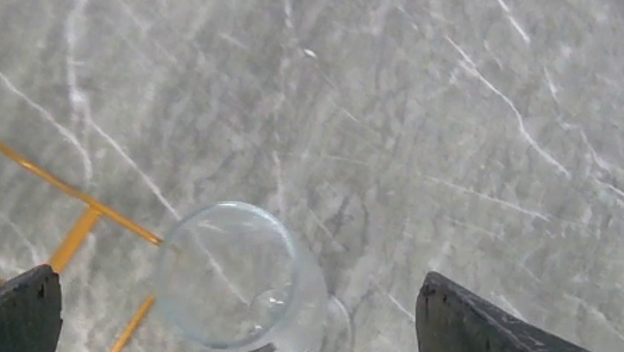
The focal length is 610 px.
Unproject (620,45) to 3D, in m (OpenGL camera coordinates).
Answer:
(0.213, 0.090, -0.442)

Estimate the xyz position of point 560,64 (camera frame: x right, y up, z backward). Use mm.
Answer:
(172, 77, -442)

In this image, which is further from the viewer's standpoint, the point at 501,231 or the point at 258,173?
the point at 258,173

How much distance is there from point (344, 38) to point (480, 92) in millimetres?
108

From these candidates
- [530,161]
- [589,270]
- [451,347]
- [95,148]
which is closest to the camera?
[451,347]

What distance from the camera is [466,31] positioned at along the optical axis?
1.503 ft

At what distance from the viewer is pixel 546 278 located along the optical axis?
1.284ft

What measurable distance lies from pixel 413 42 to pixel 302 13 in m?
0.09

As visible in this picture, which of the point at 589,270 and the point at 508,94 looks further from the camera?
the point at 508,94

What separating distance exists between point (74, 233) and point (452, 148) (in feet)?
0.86

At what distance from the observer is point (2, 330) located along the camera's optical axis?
109mm

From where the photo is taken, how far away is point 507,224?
40.6 cm

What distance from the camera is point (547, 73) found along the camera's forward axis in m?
0.44

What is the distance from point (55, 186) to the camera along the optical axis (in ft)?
1.44

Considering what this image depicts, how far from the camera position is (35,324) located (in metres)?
0.12

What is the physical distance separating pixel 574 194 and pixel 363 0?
8.25 inches

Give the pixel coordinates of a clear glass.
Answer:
(237, 291)

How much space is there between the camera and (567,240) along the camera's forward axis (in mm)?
398
